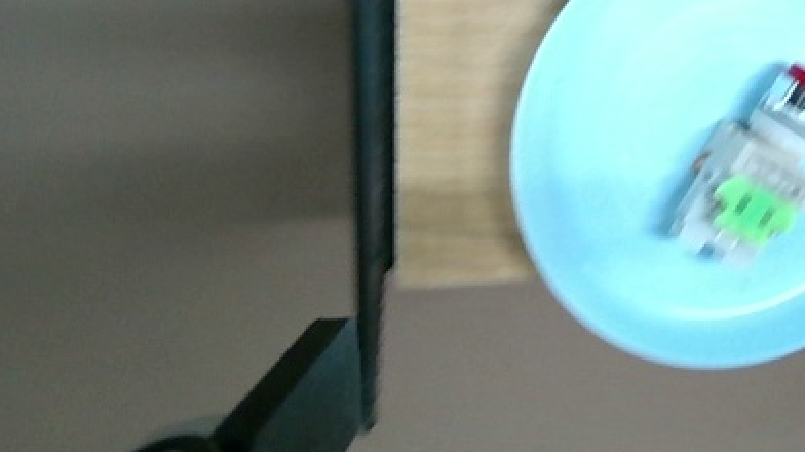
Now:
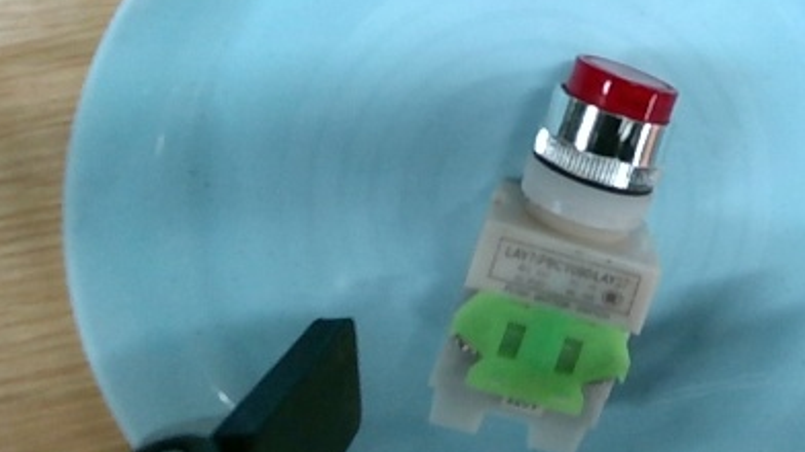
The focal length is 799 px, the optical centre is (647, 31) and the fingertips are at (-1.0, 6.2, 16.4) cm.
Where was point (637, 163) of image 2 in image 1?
out of view
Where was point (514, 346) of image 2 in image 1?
[742, 207]
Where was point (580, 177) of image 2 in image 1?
[789, 126]
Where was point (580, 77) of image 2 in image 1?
[799, 74]
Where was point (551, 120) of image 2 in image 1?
[773, 93]
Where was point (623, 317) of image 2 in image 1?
[797, 203]
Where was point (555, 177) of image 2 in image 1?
[779, 125]
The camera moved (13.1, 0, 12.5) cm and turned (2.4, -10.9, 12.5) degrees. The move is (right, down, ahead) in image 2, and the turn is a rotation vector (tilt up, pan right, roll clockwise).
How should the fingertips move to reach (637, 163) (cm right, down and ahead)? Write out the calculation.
Match in image 1: out of view, so can't triangulate
Depth by eye ≈ 16.0 cm
Right of the camera = (x - centre x) × depth / focal length = (637 - 647) × 16.0 / 799 = -0.2 cm
Down from the camera = (y - centre y) × depth / focal length = (163 - 31) × 16.0 / 799 = 2.6 cm
From the fingertips = (right, down, depth) - fingertips = (-0.2, 2.6, 16.0) - (-1.0, 6.2, 16.4) = (0.8, -3.6, -0.4) cm
Would the fingertips close on that exact spot? no
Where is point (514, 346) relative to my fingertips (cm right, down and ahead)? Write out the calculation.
Match in image 1: (742, 207)
Lens distortion: small
Corrected for the turn = (742, 207) rotated by (-2.4, 10.9, -12.5) degrees = (945, 208)
Parallax in x = 945 - 514 = 431 px
Pixels from centre = 945 - 647 = 298 px
Depth = (focal length × move right - pixels from centre × move ahead) / parallax = (799 × 13.1 - 298 × 12.5) / 431 = (10466.9 - 3725) / 431 = 6741.9 / 431 = 15.6 cm
Right of the camera = (x - centre x) × depth / focal length = (514 - 647) × 15.6 / 799 = -2.6 cm
Down from the camera = (y - centre y) × depth / focal length = (346 - 31) × 15.6 / 799 = 6.2 cm
From the fingertips = (right, down, depth) - fingertips = (-2.6, 6.2, 15.6) - (-1.0, 6.2, 16.4) = (-1.6, 0.0, -0.8) cm
Would the fingertips close on that exact spot? yes
